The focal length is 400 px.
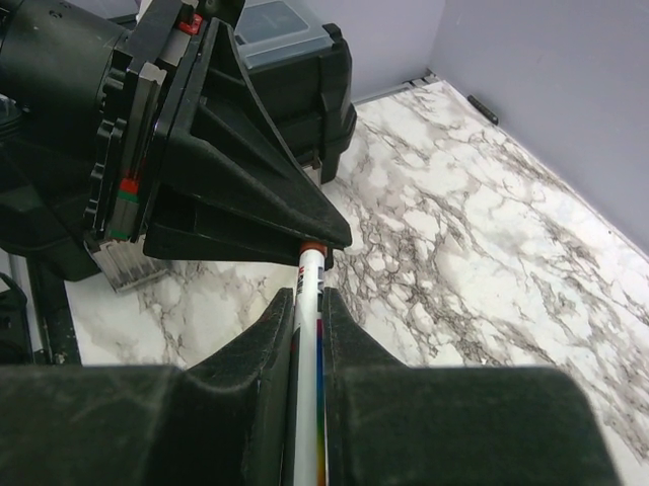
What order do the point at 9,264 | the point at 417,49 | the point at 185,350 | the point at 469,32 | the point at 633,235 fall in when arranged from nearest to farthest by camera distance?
1. the point at 185,350
2. the point at 9,264
3. the point at 633,235
4. the point at 469,32
5. the point at 417,49

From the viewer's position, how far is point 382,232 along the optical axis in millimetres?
550

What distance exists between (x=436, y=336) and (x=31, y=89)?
0.438 m

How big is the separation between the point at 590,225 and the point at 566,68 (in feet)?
0.756

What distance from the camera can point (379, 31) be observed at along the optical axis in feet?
2.223

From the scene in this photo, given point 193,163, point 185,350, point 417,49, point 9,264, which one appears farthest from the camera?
point 417,49

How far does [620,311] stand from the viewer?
0.504m

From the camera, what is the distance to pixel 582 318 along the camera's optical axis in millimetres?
495

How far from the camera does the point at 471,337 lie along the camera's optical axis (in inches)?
18.55

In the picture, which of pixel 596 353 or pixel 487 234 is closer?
pixel 596 353

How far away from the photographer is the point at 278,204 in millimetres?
149

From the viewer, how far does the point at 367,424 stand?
0.036 metres

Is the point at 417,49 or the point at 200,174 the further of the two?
the point at 417,49

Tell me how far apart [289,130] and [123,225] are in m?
0.328

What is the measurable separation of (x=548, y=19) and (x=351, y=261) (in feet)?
1.466

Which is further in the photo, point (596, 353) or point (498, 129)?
point (498, 129)

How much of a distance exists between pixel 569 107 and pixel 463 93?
0.208 metres

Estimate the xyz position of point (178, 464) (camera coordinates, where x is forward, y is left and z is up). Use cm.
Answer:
(3.6, 1.4, -2.0)

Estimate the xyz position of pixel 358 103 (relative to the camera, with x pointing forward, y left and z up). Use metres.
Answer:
(0.713, -0.056, 0.254)

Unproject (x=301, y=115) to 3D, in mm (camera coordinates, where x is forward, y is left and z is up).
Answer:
(456, 29, 149)

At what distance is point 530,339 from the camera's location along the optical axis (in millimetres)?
474

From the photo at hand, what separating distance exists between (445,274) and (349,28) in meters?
0.427

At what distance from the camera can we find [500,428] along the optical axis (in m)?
0.035
